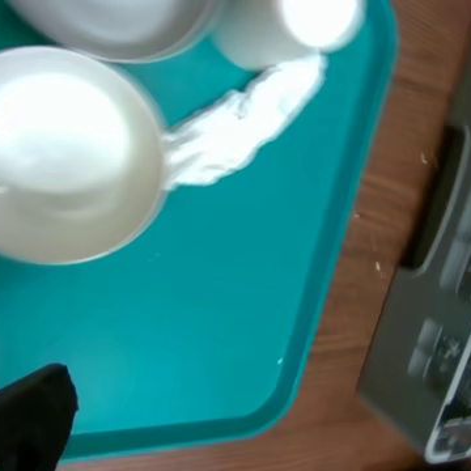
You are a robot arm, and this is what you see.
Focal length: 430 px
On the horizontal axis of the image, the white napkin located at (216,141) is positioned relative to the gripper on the left.
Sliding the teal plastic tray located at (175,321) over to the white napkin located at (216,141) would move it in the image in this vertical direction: up.
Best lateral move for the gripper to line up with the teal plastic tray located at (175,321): left.
